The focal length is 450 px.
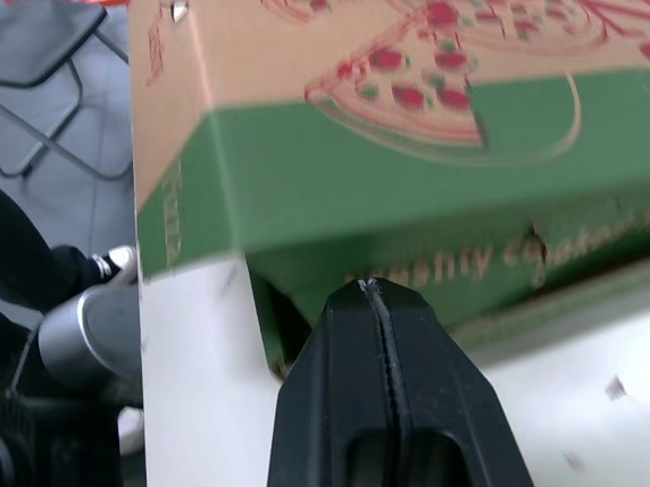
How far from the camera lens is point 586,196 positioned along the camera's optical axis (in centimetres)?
10.1

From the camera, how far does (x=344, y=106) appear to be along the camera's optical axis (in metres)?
0.108

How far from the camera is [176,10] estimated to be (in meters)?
0.135

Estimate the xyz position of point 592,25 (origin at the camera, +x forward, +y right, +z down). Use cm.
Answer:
(14.8, 9.0, -7.3)

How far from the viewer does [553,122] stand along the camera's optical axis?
111 mm

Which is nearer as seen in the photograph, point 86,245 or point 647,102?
point 647,102

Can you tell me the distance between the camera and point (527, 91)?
119mm

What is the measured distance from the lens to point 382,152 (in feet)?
0.325

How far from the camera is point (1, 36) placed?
0.998 m

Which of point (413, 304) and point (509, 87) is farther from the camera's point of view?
point (509, 87)

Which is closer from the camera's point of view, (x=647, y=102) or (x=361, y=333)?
(x=361, y=333)

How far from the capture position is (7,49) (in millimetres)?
964

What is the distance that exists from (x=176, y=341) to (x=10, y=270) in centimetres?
81.5

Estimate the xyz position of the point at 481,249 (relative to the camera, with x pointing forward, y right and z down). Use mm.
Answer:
(107, 38, 1)

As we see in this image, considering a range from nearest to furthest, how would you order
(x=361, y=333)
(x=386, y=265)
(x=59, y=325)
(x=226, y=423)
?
1. (x=361, y=333)
2. (x=386, y=265)
3. (x=226, y=423)
4. (x=59, y=325)

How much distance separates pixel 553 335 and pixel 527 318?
21mm

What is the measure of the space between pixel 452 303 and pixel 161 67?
4.38 inches

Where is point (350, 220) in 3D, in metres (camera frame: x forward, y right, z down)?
(0.085, 0.005, -0.004)

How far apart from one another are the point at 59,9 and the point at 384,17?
1153mm

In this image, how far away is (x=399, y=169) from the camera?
0.096 meters

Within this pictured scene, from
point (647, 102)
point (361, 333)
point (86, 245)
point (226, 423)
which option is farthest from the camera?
point (86, 245)

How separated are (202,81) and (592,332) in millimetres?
155

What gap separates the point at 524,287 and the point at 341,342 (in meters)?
0.088
